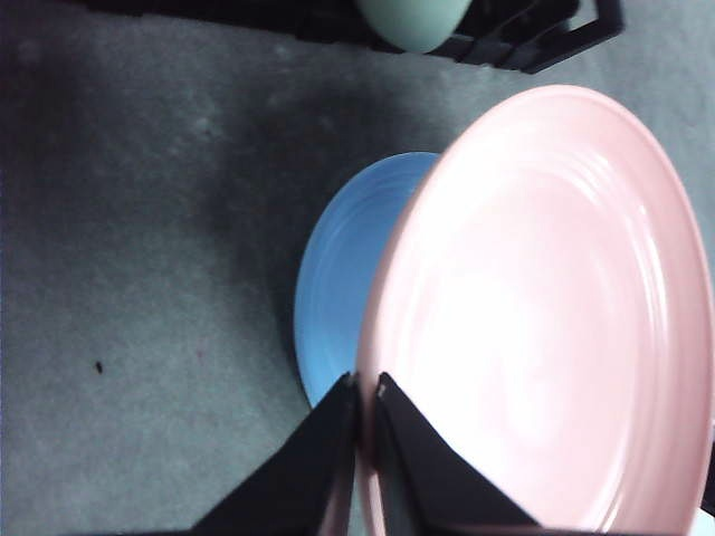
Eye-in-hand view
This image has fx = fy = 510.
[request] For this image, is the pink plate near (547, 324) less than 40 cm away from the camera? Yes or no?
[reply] yes
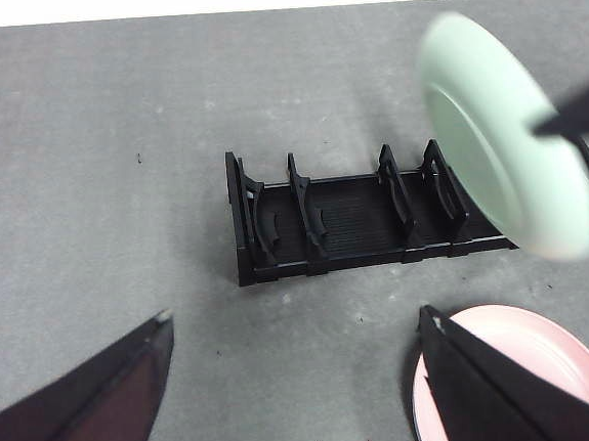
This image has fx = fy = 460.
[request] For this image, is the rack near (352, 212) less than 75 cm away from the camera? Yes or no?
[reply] yes
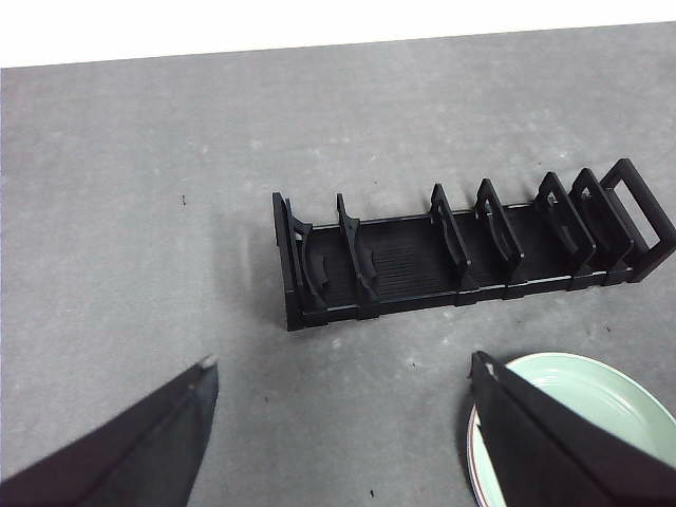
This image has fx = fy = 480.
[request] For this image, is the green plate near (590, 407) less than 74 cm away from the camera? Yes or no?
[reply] yes
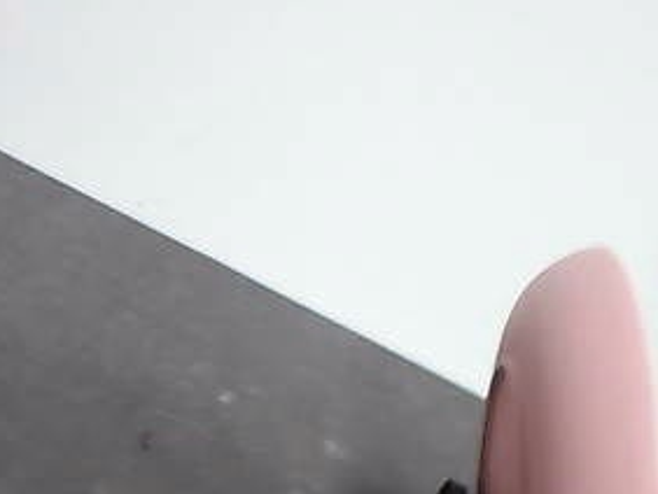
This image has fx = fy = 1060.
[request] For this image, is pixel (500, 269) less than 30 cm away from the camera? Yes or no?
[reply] no
